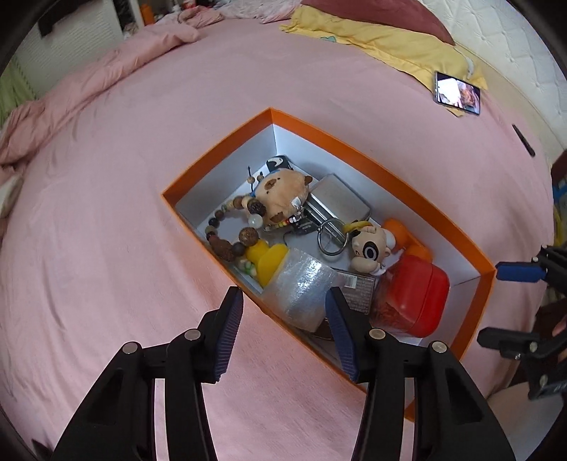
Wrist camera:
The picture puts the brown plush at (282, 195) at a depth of 17.0 centimetres.
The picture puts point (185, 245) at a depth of 19.4 centimetres.
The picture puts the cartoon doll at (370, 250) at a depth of 15.2 centimetres.
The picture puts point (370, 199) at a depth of 17.6 centimetres.
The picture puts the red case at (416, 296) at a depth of 11.7 centimetres.
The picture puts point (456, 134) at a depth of 25.3 centimetres.
